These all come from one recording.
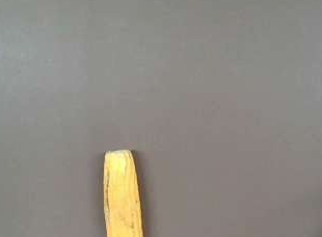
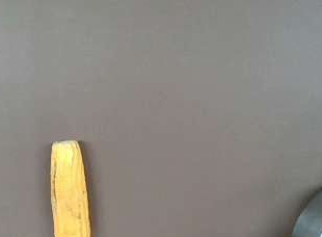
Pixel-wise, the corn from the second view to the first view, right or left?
right
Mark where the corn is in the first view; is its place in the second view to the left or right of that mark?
left
